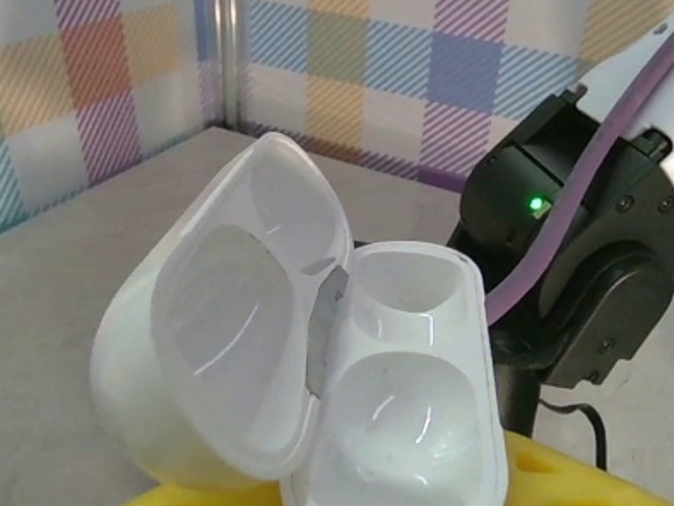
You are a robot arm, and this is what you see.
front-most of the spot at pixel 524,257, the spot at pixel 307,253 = spot at pixel 307,253
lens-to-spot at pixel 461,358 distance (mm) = 77
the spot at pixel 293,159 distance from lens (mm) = 93
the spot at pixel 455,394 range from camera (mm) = 71
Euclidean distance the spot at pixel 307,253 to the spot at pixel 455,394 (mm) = 29
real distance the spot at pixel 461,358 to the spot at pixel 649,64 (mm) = 185
